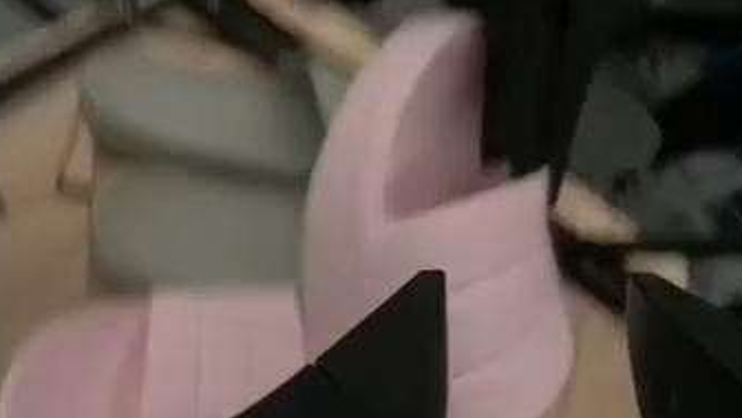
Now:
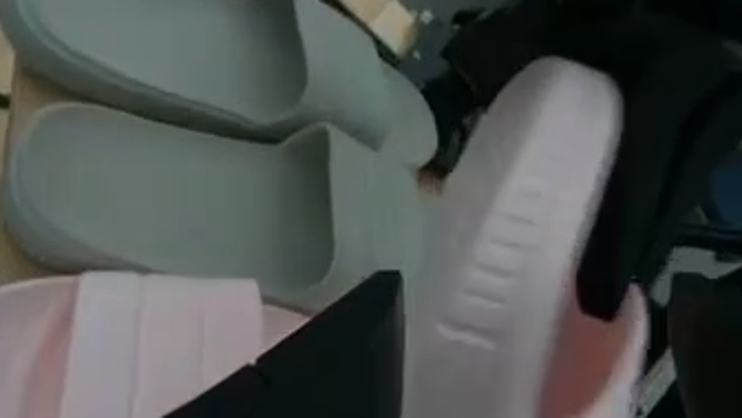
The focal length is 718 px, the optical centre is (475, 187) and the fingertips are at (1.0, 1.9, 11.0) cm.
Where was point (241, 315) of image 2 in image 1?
[282, 321]
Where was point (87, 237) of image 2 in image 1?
[158, 269]
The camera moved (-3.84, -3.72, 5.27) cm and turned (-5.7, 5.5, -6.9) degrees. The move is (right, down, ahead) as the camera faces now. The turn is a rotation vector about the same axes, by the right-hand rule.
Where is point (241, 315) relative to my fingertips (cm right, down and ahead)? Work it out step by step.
Match in image 1: (282, 321)
Lens distortion: small
With the camera's turn undone = (282, 321) rotated by (5.7, -5.5, 6.9) degrees = (198, 223)
Disparity in y = 223 - 315 = -92 px
Pixels from centre = 223 - 187 = 36 px
Depth = (focal length * move down - pixels from centre * move ahead) / disparity = (718 * (-3.72) - 36 * 5.27) / (-92) = (-2670.96 - 189.72) / (-92) = -2860.68 / (-92) = 31.1 cm
Right of the camera = (x - centre x) * depth / focal length = (241 - 475) * 31.1 / 718 = -10.1 cm
Down from the camera = (y - centre y) * depth / focal length = (315 - 187) * 31.1 / 718 = 5.5 cm
Offset = (right, down, depth) - fingertips = (-10.1, 5.5, 31.1) - (1.0, 1.9, 11.0) = (-11.1, 3.6, 20.1) cm
Between the fingers? no
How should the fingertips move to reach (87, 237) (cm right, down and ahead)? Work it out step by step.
Match in image 1: (158, 269)
Lens distortion: small
With the camera's turn undone = (158, 269) rotated by (5.7, -5.5, 6.9) degrees = (70, 155)
Disparity in y = 155 - 237 = -82 px
Pixels from centre = 155 - 187 = -32 px
Depth = (focal length * move down - pixels from centre * move ahead) / disparity = (718 * (-3.72) - (-32) * 5.27) / (-82) = (-2670.96 - (-168.64)) / (-82) = -2502.32 / (-82) = 30.5 cm
Right of the camera = (x - centre x) * depth / focal length = (87 - 475) * 30.5 / 718 = -16.5 cm
Down from the camera = (y - centre y) * depth / focal length = (237 - 187) * 30.5 / 718 = 2.1 cm
Offset = (right, down, depth) - fingertips = (-16.5, 2.1, 30.5) - (1.0, 1.9, 11.0) = (-17.5, 0.2, 19.5) cm
Between the fingers? no
